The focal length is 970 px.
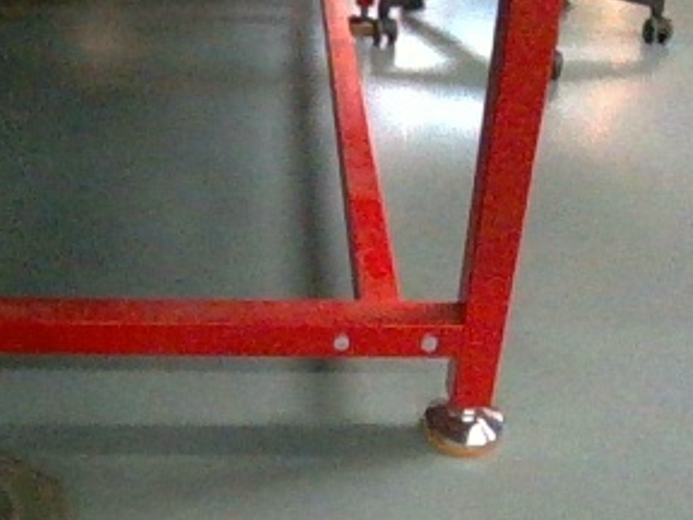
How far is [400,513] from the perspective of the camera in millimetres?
883

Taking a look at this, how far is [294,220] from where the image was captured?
1.344 metres

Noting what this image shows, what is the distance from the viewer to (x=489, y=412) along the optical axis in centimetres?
95.8

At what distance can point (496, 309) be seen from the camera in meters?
0.877

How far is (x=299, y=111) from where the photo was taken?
1689 mm

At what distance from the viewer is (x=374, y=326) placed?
2.903 feet

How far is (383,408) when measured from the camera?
1.009 meters

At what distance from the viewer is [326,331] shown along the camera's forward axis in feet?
2.887
